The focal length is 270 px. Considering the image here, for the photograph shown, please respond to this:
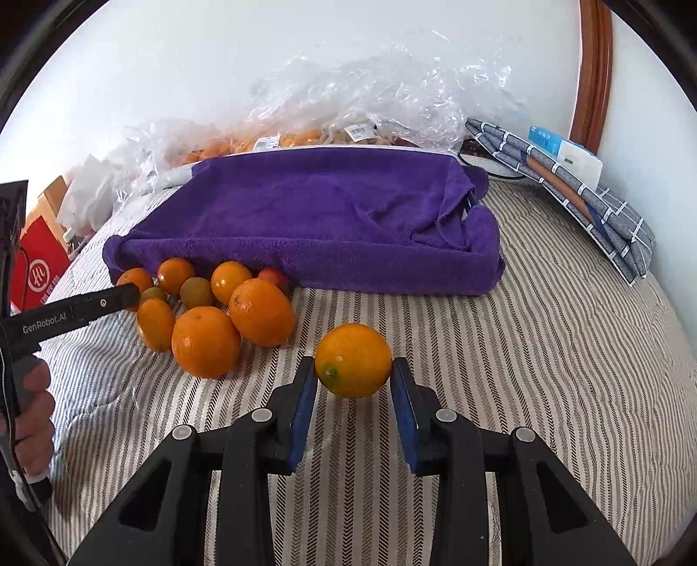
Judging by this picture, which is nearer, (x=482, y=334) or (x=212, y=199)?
(x=482, y=334)

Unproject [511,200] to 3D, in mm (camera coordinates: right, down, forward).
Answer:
(201, -120, 282)

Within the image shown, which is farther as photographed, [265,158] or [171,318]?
[265,158]

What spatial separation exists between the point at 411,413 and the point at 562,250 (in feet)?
0.833

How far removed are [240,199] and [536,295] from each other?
318 mm

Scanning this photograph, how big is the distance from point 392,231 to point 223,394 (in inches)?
6.74

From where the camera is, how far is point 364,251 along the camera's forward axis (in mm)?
160

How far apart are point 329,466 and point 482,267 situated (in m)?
0.142

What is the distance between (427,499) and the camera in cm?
9.5

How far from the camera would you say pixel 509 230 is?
23.6cm

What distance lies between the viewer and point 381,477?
4.10 inches

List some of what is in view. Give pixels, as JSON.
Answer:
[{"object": "red bag", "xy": [40, 270]}, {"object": "folded grey checked cloth", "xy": [579, 204]}]

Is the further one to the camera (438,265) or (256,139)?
(256,139)

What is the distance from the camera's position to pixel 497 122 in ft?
0.906

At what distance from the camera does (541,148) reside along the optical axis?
1.030 ft

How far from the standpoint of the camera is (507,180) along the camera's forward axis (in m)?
0.310

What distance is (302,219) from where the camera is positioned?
24.1 cm

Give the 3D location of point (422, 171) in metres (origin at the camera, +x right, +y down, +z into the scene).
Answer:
(0.082, -0.147, 0.284)
